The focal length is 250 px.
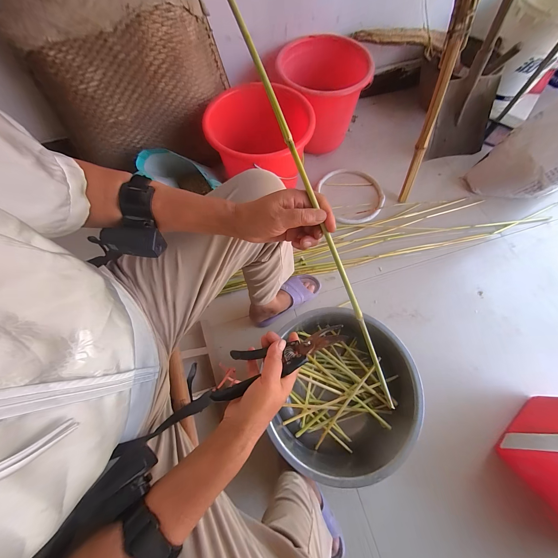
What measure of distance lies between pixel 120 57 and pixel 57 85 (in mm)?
209

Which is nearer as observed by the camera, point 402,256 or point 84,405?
point 84,405

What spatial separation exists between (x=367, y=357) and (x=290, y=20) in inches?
50.87

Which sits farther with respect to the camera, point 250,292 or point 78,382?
point 250,292

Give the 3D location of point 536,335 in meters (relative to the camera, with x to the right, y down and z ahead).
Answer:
(0.839, 0.185, 0.788)

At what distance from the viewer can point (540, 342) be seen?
2.560 feet

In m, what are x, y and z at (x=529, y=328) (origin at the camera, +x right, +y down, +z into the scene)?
(0.824, 0.163, 0.796)

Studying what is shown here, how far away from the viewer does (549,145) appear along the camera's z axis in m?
0.792

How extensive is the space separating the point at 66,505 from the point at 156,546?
0.092m

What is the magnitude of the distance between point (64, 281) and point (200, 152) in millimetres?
825

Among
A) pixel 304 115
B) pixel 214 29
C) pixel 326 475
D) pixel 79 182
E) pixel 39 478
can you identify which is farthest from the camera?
pixel 214 29

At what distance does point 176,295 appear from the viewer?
0.409 meters

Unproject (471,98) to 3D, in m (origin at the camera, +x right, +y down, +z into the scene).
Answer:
(0.764, -0.714, 0.961)

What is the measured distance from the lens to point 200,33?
2.423 ft

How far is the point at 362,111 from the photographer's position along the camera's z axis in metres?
1.161

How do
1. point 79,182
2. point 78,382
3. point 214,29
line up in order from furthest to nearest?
point 214,29, point 79,182, point 78,382

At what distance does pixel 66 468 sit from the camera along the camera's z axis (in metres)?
0.196

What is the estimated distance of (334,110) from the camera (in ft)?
2.804

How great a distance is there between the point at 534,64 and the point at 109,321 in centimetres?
175.6

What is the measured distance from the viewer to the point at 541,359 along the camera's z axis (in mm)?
751

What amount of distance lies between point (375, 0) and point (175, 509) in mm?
1508

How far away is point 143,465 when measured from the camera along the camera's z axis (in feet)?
0.870

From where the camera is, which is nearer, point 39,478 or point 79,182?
point 39,478
